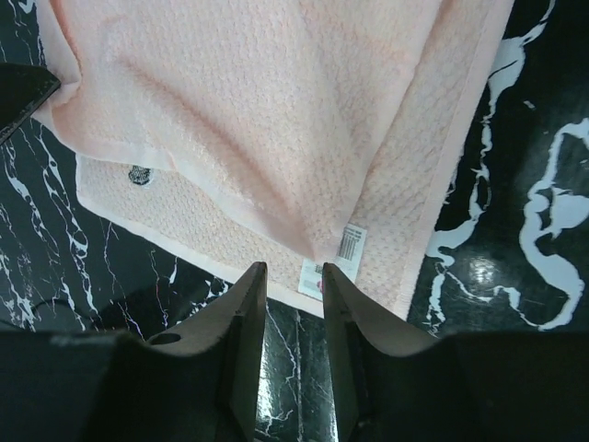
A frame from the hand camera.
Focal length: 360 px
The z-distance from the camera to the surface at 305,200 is 0.177 m.
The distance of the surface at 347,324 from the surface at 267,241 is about 0.127 m.
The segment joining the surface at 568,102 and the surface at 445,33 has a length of 0.051 m.
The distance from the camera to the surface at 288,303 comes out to 0.218 m.
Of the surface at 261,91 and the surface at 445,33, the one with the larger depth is the surface at 261,91.
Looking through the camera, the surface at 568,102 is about 0.129 m away.
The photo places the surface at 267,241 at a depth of 0.207 m.
